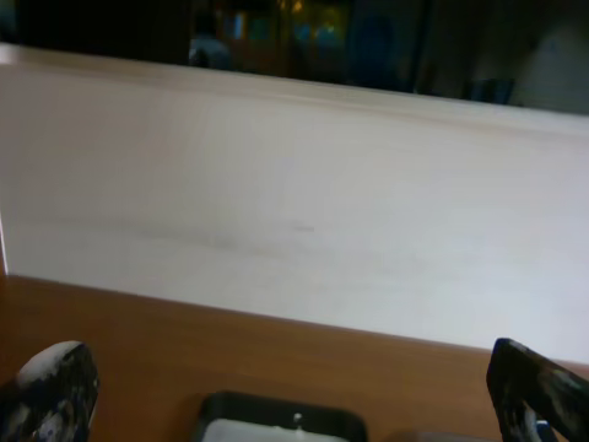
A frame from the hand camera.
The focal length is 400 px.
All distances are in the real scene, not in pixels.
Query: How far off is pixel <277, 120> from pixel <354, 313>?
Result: My estimate is 0.338 m.
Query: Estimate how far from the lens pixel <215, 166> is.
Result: Estimated at 0.610 m.
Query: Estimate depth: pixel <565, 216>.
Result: I'd estimate 0.583 m.
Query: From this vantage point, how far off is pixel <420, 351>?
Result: It's 0.643 m away.
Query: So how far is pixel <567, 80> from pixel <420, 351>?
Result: Close to 0.503 m.
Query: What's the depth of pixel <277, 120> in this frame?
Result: Roughly 0.578 m from the viewpoint.
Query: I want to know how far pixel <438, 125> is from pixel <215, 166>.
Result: Estimated: 0.332 m.
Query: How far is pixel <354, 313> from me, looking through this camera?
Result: About 0.670 m from the camera.
